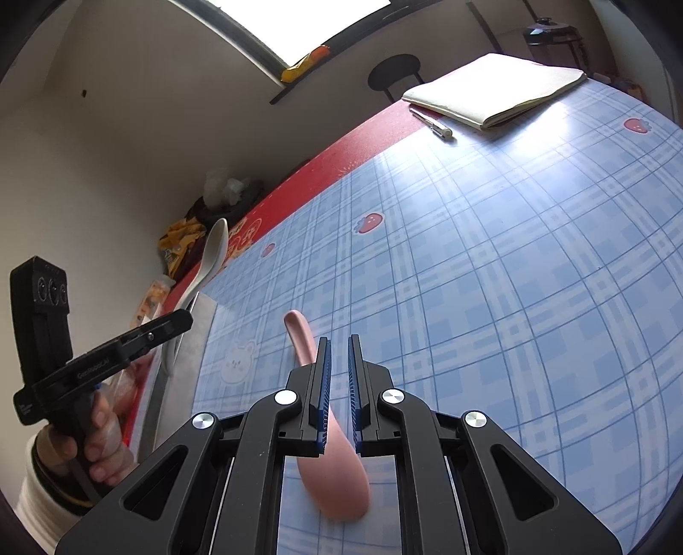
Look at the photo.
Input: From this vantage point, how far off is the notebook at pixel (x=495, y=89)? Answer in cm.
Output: 19.7
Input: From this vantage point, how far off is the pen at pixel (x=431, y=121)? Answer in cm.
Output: 24.9
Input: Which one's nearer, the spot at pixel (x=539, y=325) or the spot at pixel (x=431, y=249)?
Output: spot at pixel (x=539, y=325)
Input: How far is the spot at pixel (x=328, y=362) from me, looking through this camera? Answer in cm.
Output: 10.1
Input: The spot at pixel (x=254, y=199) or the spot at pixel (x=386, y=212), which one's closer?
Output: spot at pixel (x=386, y=212)
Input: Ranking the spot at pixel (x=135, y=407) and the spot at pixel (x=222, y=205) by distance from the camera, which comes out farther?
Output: spot at pixel (x=222, y=205)
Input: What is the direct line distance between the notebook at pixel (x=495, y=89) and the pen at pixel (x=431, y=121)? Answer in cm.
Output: 9.4
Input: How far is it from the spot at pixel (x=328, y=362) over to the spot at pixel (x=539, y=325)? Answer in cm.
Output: 9.5
